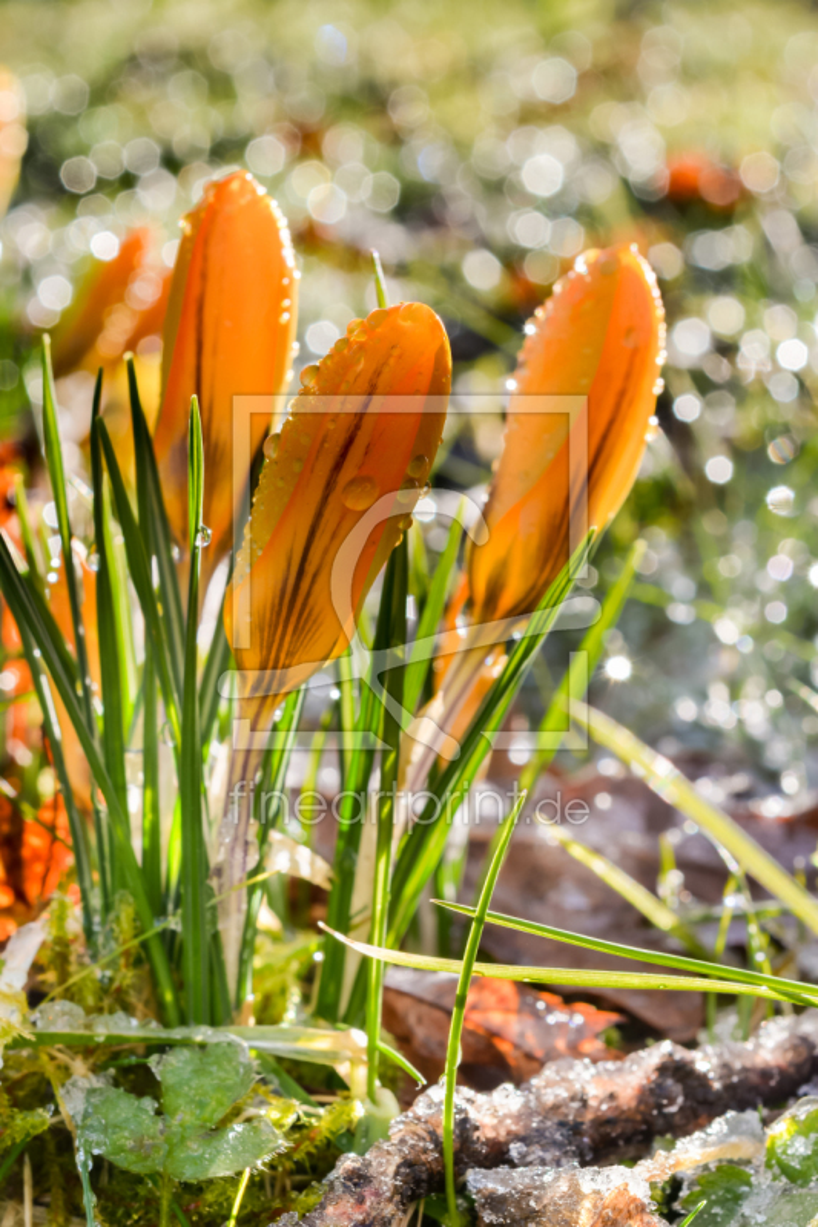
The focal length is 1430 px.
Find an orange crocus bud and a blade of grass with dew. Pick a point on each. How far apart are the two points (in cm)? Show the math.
Orange crocus bud: pixel (326, 528), depth: about 16.5 cm
Blade of grass with dew: pixel (194, 755), depth: about 18.0 cm
Difference across the image: about 3.3 cm
Depth difference = 18.0 - 16.5 = 1.5 cm
Straight-line distance = sqrt(difference across the image^2 + depth difference^2) = sqrt(3.3^2 + 1.5^2) = 3.6 cm
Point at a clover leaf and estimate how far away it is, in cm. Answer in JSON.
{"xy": [181, 1118], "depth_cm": 17.9}
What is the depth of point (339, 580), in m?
0.168
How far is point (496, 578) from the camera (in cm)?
18.9
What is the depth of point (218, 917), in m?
0.195
